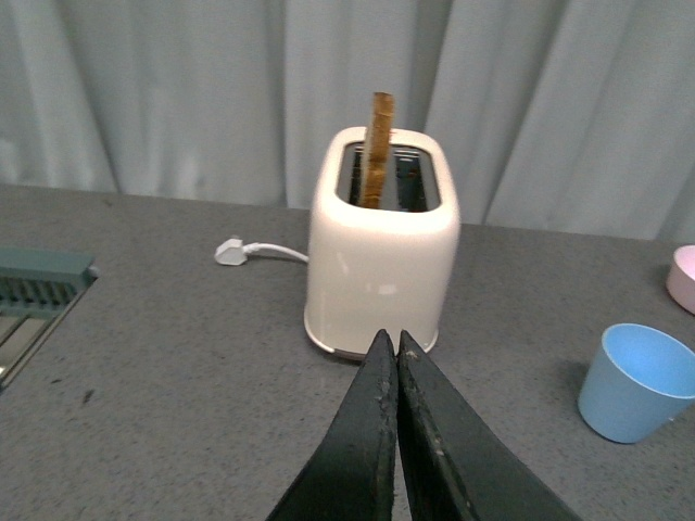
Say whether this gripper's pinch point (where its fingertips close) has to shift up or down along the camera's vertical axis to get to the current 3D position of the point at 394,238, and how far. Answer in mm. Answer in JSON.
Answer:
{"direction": "up", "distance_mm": 41}

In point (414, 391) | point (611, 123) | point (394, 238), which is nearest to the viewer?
point (414, 391)

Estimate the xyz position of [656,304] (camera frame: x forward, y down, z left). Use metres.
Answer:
(0.536, 0.047, -0.386)

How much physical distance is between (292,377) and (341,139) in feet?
0.818

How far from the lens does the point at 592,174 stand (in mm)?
601

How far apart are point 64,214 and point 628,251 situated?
2.733 feet

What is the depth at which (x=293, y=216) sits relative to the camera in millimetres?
657

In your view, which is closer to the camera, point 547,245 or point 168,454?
point 168,454

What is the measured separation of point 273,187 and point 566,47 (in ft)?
1.392

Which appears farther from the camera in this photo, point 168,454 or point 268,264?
point 268,264

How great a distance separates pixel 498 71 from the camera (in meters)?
0.532

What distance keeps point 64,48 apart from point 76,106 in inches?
3.03

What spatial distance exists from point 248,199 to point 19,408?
15.96 inches

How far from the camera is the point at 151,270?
0.536 m

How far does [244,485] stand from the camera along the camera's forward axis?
329 mm

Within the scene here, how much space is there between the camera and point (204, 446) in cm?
35.2

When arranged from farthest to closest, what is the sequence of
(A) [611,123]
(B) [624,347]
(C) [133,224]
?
(C) [133,224] → (A) [611,123] → (B) [624,347]

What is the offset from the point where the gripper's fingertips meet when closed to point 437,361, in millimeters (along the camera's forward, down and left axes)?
(339, 78, -81)

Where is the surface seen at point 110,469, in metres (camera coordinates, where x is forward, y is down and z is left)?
(0.332, 0.157, 0.183)

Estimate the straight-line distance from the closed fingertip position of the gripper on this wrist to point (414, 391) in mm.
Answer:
24

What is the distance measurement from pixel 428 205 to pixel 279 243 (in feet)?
0.911

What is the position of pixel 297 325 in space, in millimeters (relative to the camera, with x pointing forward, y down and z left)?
(470, 63, 54)

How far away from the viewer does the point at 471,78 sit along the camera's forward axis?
0.529 metres

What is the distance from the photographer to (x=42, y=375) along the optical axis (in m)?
0.401

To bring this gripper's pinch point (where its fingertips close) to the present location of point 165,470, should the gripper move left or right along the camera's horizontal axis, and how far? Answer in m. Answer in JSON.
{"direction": "left", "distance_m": 0.151}

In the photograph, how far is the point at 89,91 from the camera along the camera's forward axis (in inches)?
23.58

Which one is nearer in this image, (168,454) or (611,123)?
(168,454)
